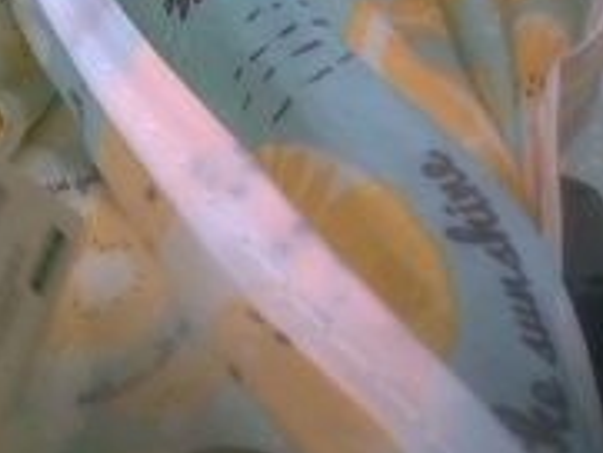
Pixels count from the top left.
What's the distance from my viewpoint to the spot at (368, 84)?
8.8 cm

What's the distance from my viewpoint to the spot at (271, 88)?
9.0 cm

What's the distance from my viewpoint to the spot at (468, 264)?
7.4 cm

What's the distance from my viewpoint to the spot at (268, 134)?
8.8 cm

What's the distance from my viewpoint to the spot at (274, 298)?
7.0 cm

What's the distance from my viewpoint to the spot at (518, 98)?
13.8 cm

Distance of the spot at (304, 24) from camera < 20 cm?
yep

